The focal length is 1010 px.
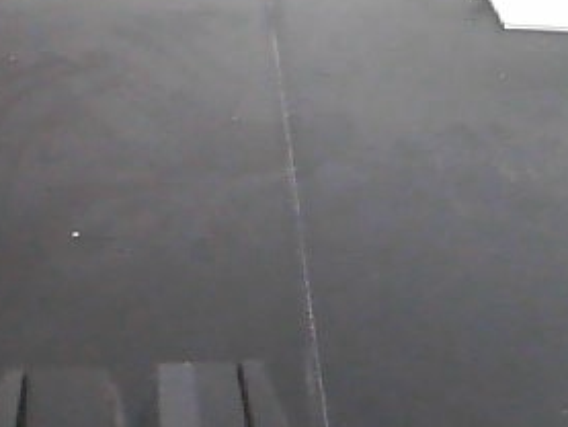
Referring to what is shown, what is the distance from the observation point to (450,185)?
0.471 metres

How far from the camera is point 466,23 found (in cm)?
63.2

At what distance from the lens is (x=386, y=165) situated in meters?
0.480

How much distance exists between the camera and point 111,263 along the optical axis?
1.290ft

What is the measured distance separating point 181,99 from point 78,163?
83mm

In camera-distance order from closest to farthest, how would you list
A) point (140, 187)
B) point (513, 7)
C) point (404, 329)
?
point (404, 329), point (140, 187), point (513, 7)

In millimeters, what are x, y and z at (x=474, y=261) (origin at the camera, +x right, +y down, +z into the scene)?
(75, 19, 423)

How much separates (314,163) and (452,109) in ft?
0.315

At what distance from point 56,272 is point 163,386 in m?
0.290

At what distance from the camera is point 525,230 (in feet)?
1.464

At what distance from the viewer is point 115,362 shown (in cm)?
34.7

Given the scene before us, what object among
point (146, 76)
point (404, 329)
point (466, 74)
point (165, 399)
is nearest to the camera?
point (165, 399)

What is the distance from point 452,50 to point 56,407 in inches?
20.61

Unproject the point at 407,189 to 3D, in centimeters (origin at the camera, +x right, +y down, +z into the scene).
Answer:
(5.4, -1.1, 46.4)

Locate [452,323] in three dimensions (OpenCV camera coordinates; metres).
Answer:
(0.061, 0.040, 0.389)

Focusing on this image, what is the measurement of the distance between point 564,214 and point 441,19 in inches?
8.35

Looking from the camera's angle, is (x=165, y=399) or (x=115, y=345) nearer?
(x=165, y=399)

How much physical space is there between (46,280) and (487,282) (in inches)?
6.76

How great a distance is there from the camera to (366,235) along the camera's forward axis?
43.0 cm

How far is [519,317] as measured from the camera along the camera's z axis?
1.300ft

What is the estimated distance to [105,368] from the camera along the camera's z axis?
1.130 ft

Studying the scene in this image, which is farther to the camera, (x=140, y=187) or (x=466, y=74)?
(x=466, y=74)
